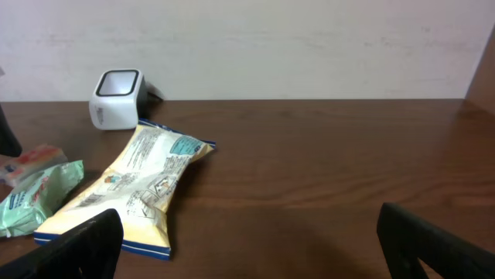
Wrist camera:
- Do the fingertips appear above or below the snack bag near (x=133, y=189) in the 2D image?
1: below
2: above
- 1: below
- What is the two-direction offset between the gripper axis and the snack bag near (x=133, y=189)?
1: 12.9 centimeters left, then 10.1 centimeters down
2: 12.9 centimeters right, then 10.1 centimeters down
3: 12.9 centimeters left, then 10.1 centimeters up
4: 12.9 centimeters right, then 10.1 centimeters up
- 1: 12.9 centimeters left, then 10.1 centimeters down
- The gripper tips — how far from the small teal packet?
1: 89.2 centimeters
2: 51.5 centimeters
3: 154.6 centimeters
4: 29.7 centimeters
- 4: 29.7 centimeters
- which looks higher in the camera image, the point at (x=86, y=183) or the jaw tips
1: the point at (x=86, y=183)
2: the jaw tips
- 1: the point at (x=86, y=183)
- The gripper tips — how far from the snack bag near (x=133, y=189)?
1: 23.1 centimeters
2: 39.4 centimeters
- 1: 23.1 centimeters
